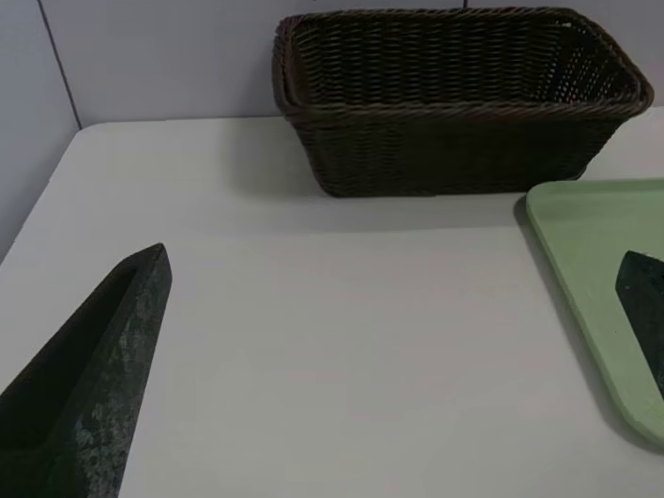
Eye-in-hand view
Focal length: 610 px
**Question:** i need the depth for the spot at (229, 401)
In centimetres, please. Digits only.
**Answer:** 37.2

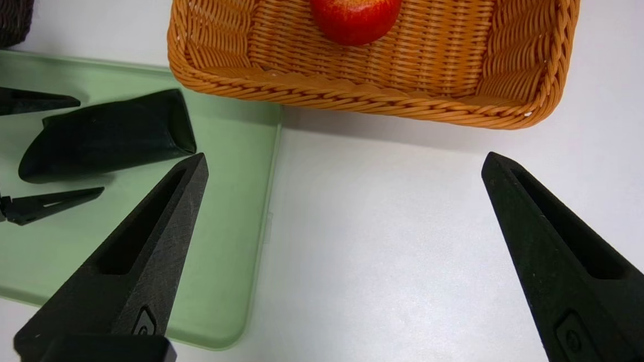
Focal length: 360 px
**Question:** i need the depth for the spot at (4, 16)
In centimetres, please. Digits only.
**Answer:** 36.5

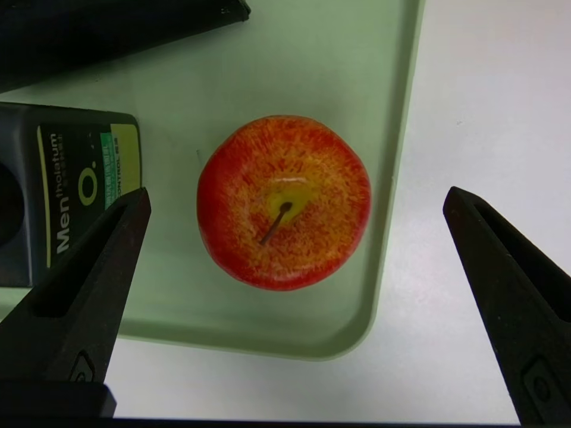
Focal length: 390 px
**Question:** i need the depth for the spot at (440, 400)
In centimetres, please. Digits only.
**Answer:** 24.9

